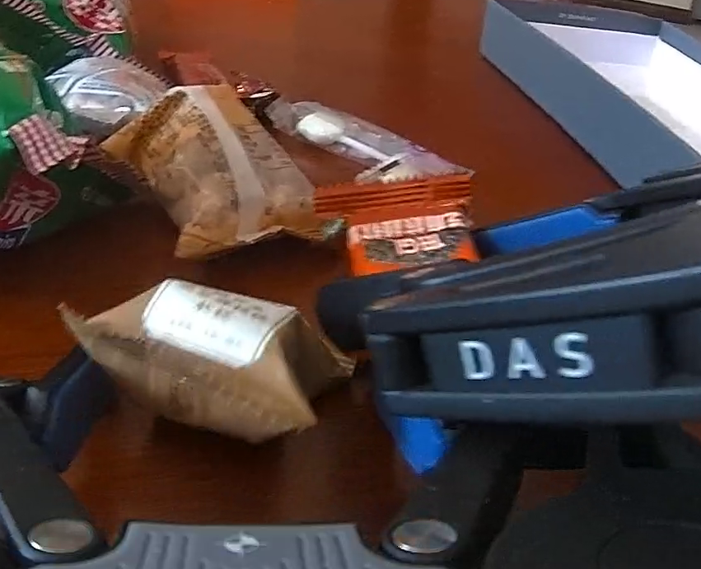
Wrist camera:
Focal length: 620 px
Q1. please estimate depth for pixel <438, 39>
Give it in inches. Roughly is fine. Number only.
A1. 17

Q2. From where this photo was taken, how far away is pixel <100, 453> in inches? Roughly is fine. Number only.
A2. 6

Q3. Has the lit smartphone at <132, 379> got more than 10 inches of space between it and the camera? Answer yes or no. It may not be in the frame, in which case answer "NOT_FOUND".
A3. NOT_FOUND

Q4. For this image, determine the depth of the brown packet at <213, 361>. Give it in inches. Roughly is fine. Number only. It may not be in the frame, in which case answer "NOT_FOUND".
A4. 6

